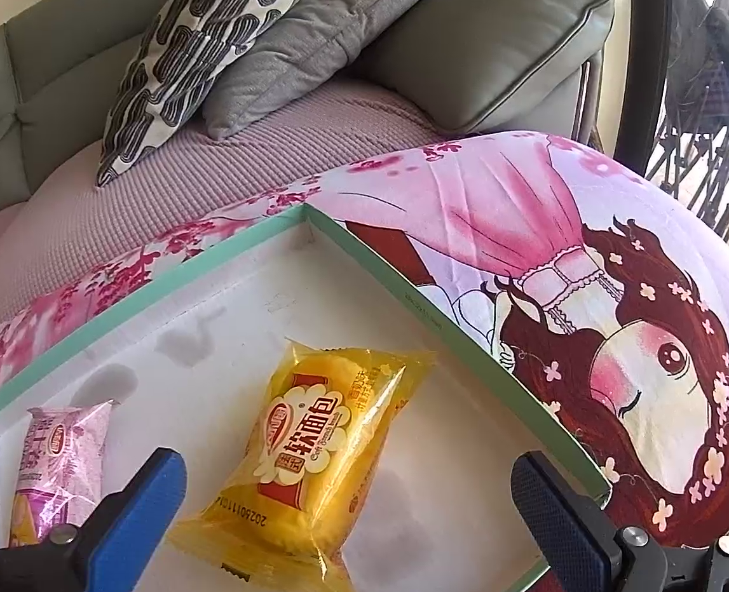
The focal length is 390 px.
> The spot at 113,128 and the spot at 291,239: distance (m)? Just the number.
0.331
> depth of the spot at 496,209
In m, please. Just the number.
0.255
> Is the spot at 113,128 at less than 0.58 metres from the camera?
yes
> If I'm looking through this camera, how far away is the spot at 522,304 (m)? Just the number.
0.197
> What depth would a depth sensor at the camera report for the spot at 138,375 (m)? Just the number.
0.194
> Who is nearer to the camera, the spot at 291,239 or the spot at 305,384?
spot at 305,384
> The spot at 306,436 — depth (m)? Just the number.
0.112
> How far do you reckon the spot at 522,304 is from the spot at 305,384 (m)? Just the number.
0.126
